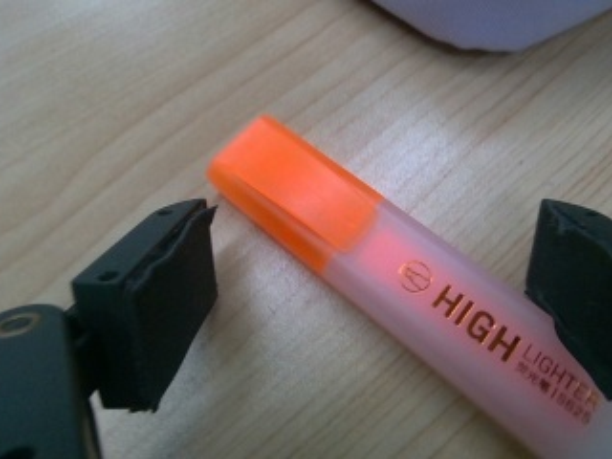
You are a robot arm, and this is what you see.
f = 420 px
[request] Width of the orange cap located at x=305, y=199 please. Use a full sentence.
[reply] A gripper closing on the orange cap located at x=305, y=199 needs an opening of about 2.4 cm.
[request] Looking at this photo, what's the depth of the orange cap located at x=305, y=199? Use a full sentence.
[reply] As far as I can tell, the orange cap located at x=305, y=199 is 9.7 cm from the camera.
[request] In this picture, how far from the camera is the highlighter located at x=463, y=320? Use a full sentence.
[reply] As far as I can tell, the highlighter located at x=463, y=320 is 8.7 cm from the camera.
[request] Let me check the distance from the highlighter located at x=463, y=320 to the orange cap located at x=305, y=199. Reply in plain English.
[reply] Straight-line distance, the highlighter located at x=463, y=320 to the orange cap located at x=305, y=199: 4.4 cm.
